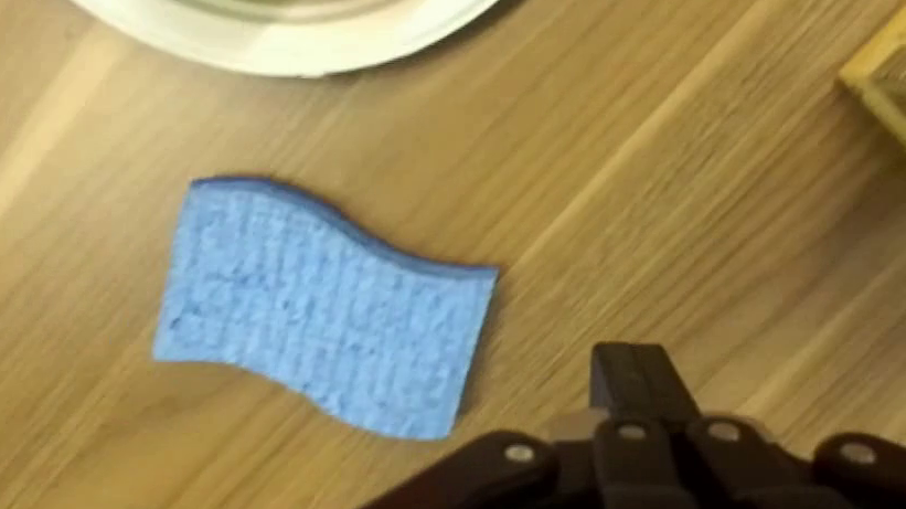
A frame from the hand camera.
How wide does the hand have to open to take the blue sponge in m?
0.064 m
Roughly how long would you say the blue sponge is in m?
0.108 m
